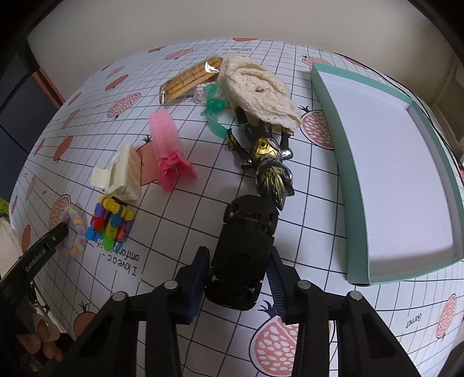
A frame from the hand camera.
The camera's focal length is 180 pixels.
(1) How wide is the black toy car at 242,254, so I know how far to open the claw? Answer in mm. No need to be exact.
Solution: approx. 33 mm
(2) Compute the depth of the black toy car at 242,254 in camera coordinates. Answer in mm. No need to be exact.
Solution: approx. 103 mm
